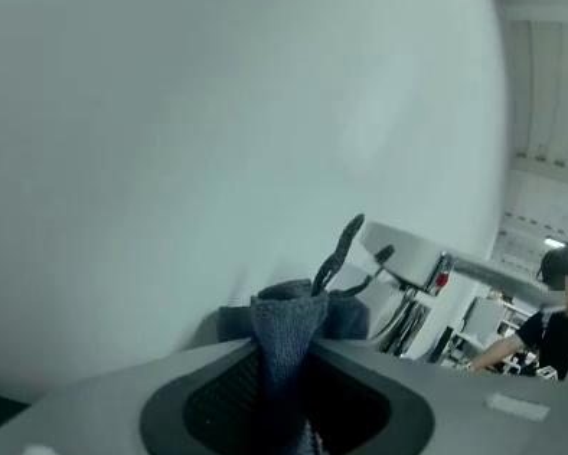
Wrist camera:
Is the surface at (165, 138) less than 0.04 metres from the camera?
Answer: no
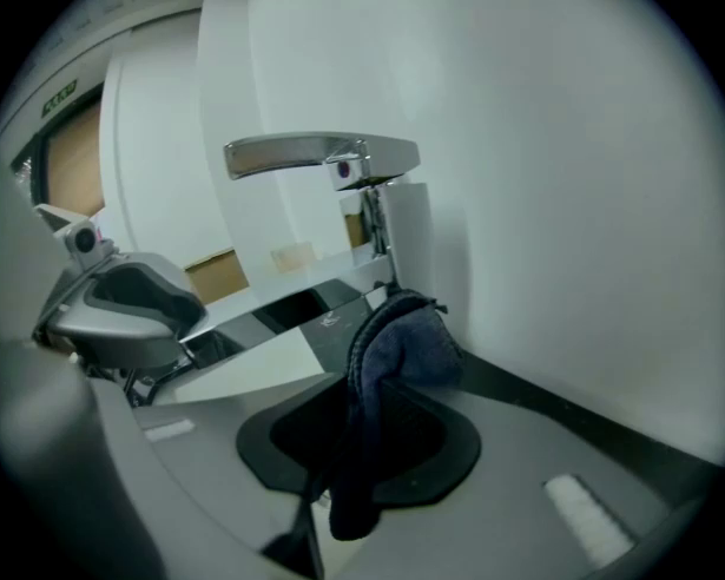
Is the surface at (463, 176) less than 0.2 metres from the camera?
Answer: yes
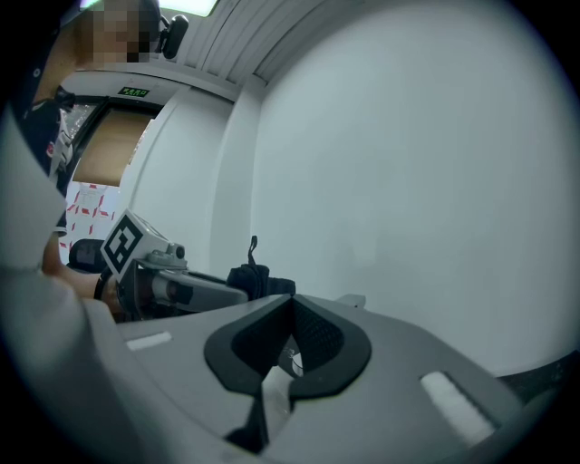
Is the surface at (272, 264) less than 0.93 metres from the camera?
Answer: yes
